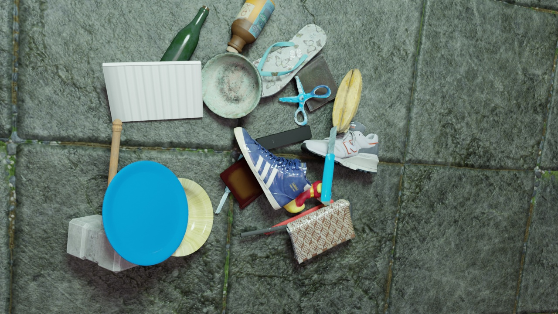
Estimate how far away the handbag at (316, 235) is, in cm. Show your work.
Edge pixels: (291, 243), (350, 216)
Real span across the view ~ 17.5 cm
Span in the image = sqrt((350 - 291)**2 + (243 - 216)**2) = 65 px
Focal length ~ 400 px
Depth = focal length * real span / span in the image = 400 * 17.5 / 65 = 107.7 cm
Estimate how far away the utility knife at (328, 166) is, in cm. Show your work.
Edge pixels: (332, 127), (325, 205)
Real span across the view ~ 19.6 cm
Span in the image = sqrt((332 - 325)**2 + (205 - 127)**2) = 78 px
Depth = focal length * real span / span in the image = 400 * 19.6 / 78 = 100.5 cm
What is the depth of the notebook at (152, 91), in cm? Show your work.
Edge pixels: (106, 92), (201, 89)
Real span across the view ~ 21.9 cm
Span in the image = sqrt((201 - 106)**2 + (92 - 89)**2) = 95 px
Depth = focal length * real span / span in the image = 400 * 21.9 / 95 = 92.2 cm
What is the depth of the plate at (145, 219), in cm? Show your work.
Edge pixels: (144, 161), (144, 266)
Real span across the view ~ 22.9 cm
Span in the image = 266 - 161 = 105 px
Depth = focal length * real span / span in the image = 400 * 22.9 / 105 = 87.2 cm
